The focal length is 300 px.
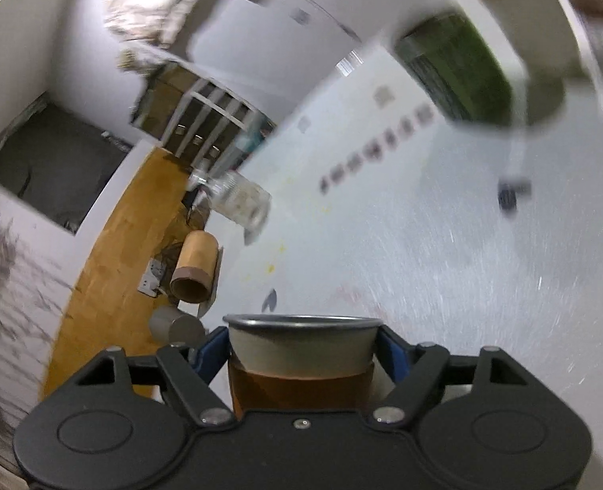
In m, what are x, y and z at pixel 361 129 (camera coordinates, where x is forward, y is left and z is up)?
(0.331, -0.071, 0.138)

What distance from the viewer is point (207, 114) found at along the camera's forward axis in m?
1.053

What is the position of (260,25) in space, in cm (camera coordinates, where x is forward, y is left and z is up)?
(91.4, 16.0, 85.6)

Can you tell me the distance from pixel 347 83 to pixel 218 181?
27.5 centimetres

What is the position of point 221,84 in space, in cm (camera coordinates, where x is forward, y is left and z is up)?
(114.2, 35.2, 71.3)

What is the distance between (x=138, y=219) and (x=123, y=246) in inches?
6.20

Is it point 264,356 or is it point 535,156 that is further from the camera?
point 535,156

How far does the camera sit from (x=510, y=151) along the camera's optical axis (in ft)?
0.497

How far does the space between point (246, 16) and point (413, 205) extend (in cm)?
113.1

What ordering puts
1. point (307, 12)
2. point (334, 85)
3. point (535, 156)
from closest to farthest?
point (535, 156) → point (334, 85) → point (307, 12)

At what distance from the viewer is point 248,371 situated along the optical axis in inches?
4.16

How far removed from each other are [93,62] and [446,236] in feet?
5.499

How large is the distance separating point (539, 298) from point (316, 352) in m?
0.109

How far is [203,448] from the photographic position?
0.144 ft

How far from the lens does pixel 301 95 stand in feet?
3.821

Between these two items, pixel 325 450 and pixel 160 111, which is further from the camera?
pixel 160 111

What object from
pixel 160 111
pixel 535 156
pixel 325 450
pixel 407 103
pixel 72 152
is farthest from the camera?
pixel 72 152

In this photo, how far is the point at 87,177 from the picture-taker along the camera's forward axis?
3.888 feet

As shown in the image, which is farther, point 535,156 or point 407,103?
point 407,103

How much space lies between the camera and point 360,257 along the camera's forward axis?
0.230 metres

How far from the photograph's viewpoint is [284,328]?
3.95 inches

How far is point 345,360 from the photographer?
10.4 centimetres

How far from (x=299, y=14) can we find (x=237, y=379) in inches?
47.02
